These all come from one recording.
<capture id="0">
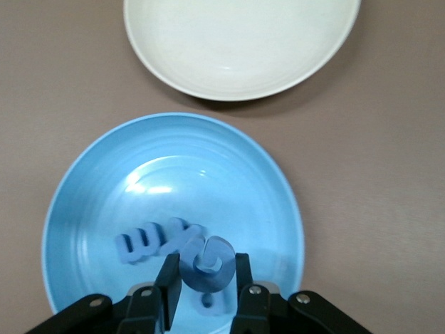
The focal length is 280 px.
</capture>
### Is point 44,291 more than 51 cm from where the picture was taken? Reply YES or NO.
NO

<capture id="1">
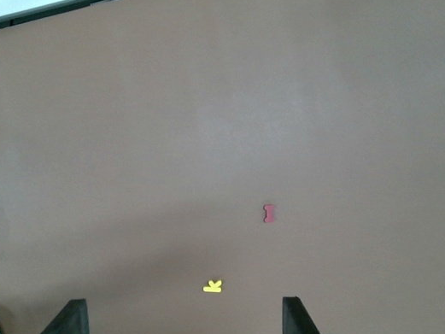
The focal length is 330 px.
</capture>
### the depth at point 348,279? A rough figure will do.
62 cm

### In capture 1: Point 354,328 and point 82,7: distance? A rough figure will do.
79 cm

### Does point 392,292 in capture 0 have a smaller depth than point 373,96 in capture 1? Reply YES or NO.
YES

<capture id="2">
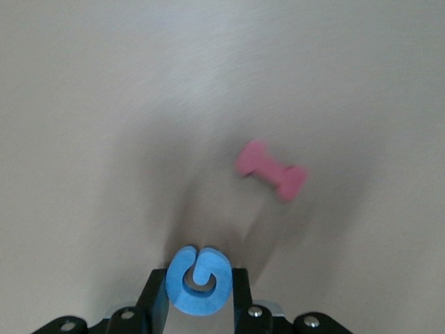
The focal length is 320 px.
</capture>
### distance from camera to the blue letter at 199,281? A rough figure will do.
15 cm

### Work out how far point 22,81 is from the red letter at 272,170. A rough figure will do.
12 cm

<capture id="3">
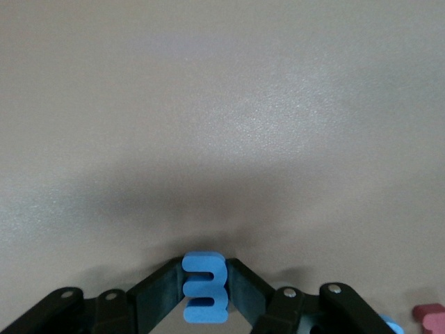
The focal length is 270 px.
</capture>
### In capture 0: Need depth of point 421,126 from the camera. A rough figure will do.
21 cm

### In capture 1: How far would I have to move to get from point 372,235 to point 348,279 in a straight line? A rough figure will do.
9 cm

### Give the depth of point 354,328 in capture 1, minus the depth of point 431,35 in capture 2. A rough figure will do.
48 cm

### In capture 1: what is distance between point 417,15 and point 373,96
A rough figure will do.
16 cm

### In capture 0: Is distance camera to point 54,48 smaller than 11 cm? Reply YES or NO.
NO

